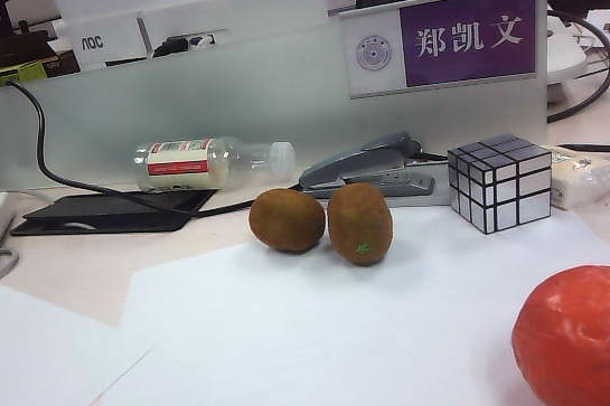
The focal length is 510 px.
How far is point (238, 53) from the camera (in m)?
0.593
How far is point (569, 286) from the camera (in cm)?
23.9
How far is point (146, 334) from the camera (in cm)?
40.7
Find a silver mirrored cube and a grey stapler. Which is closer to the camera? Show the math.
Silver mirrored cube: at (498, 181), depth: about 39.9 cm
Grey stapler: at (369, 166), depth: about 50.9 cm
Comparison: 39.9 < 50.9
Answer: silver mirrored cube
